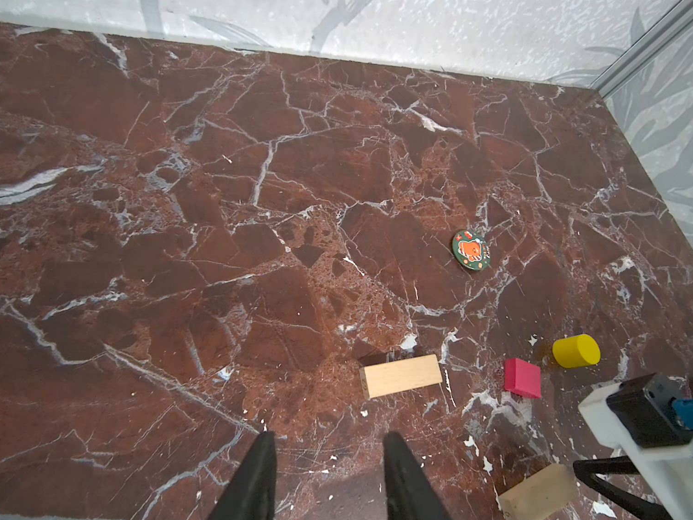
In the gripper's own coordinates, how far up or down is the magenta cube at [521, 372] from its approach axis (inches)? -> down by 5.4
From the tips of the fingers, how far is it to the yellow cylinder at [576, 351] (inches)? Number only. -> 13.8
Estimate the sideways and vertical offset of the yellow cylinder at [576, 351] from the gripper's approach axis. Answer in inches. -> right by 10.3 / down by 5.0
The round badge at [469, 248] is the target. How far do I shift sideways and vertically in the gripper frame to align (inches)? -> right by 6.4 / down by 1.9
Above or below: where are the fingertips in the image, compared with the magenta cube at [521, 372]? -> below
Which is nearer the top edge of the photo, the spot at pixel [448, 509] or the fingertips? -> the fingertips
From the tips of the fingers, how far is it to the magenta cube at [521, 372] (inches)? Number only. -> 11.6
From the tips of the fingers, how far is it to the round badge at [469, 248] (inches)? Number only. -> 12.7
